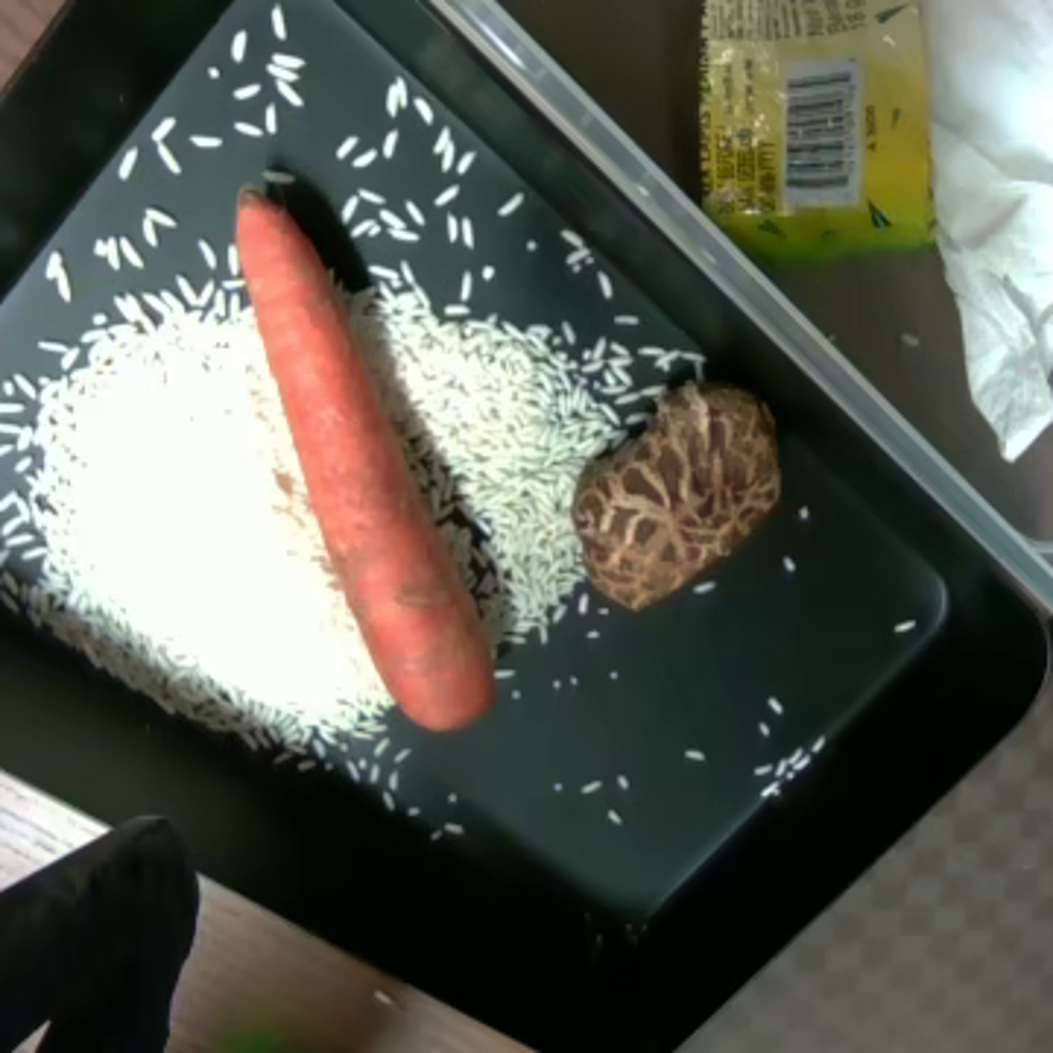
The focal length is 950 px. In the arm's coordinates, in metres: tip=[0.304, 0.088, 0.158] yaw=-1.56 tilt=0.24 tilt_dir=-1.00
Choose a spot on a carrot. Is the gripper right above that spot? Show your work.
Carrot: at (413, 609)
Going straight down, the gripper lands at: (512, 453)
Offset right in the picture ~ -0.027 m
Offset up in the picture ~ -0.031 m
Picture right, in the arm's axes = (cos(yaw), sin(yaw)) = (cos(-1.56), sin(-1.56)) = (0.011, -1.000)
Picture up, in the arm's axes = (-sin(yaw), cos(yaw)) = (1.000, 0.011)
Move = offset right * picture right + offset up * picture up = -0.027 * (0.011, -1.000) + (-0.031) * (1.000, 0.011) = (-0.031, 0.027) m
New position = tip + move = (0.304, 0.088) + (-0.031, 0.027) = (0.273, 0.115) m
Distance to move = sqrt((-0.031)**2 + 0.027**2) = 0.041 m
Lined up (within 0.02 m)? 0.041 >= 0.02, so no
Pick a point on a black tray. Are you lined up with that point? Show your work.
Black tray: at (583, 925)
Going straight down, the gripper lands at: (512, 453)
Offset right in the picture ~ 0.018 m
Offset up in the picture ~ -0.159 m
Picture right, in the arm's axes = (cos(yaw), sin(yaw)) = (cos(-1.56), sin(-1.56)) = (0.011, -1.000)
Picture up, in the arm's axes = (-sin(yaw), cos(yaw)) = (1.000, 0.011)
Move = offset right * picture right + offset up * picture up = 0.018 * (0.011, -1.000) + (-0.159) * (1.000, 0.011) = (-0.159, -0.020) m
New position = tip + move = (0.304, 0.088) + (-0.159, -0.020) = (0.145, 0.068) m
Distance to move = sqrt((-0.159)**2 + (-0.020)**2) = 0.160 m
Lined up (within 0.02 m)? 0.160 >= 0.02, so no
